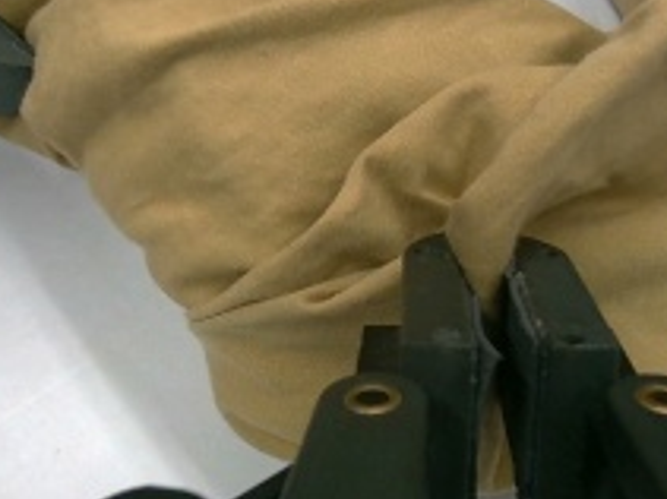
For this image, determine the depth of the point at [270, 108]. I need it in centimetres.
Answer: 10.2 centimetres
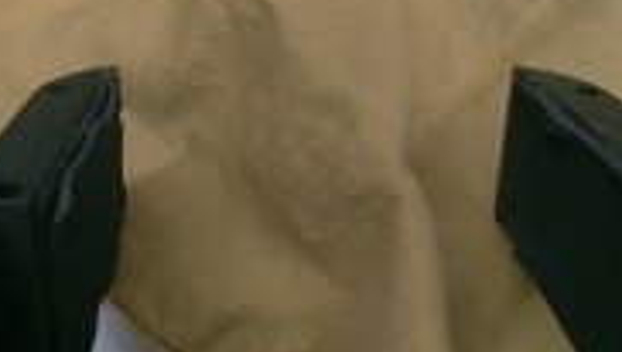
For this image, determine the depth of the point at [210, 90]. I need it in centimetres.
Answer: 10.5 centimetres
